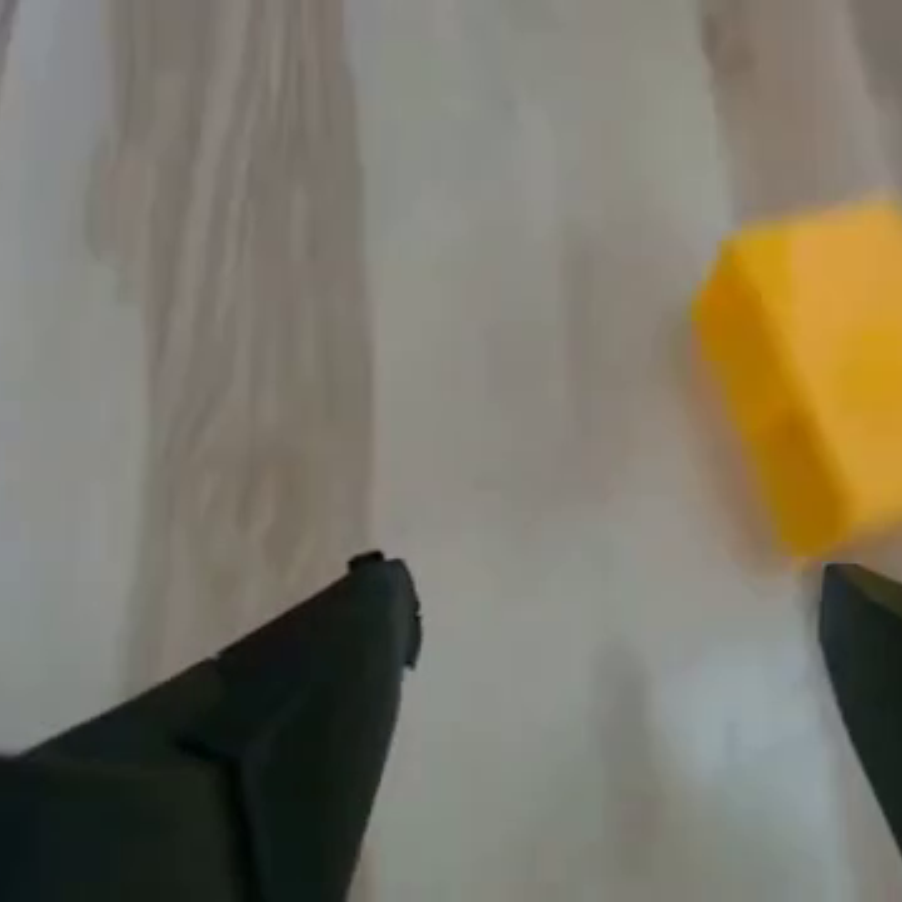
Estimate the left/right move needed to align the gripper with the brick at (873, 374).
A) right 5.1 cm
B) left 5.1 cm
A
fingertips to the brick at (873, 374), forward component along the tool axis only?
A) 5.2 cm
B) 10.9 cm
A
